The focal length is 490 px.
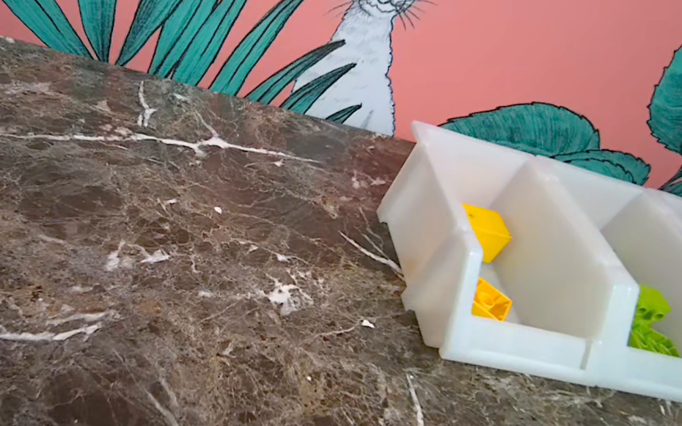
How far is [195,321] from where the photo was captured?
0.292m

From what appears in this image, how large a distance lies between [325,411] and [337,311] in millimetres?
77

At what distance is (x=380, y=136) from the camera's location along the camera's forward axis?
1.868ft

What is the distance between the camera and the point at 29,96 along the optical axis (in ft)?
1.206

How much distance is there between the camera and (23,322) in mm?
238

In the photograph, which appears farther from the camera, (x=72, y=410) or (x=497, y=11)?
(x=497, y=11)

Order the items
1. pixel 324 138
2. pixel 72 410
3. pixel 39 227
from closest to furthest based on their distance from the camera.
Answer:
pixel 72 410
pixel 39 227
pixel 324 138

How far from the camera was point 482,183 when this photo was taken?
1.566 feet

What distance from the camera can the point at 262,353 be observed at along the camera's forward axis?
299 millimetres

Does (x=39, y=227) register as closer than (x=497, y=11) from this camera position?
Yes

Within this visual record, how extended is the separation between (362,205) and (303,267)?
0.362 feet

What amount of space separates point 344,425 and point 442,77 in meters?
0.416

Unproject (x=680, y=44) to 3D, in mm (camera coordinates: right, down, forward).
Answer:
(362, -172, 649)

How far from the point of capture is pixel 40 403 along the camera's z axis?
0.216 m

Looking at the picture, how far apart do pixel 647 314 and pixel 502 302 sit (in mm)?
123

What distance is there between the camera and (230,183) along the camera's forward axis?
0.401 meters

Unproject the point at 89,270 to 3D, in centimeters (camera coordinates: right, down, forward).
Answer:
(-15.6, 3.4, 28.0)

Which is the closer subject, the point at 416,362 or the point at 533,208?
the point at 416,362

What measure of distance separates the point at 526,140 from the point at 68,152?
550 millimetres

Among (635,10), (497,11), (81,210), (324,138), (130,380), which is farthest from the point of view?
(635,10)

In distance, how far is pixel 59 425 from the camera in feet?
0.698

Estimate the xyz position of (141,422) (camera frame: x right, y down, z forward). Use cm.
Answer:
(-10.2, 10.1, 23.4)

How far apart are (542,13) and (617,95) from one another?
0.527 feet
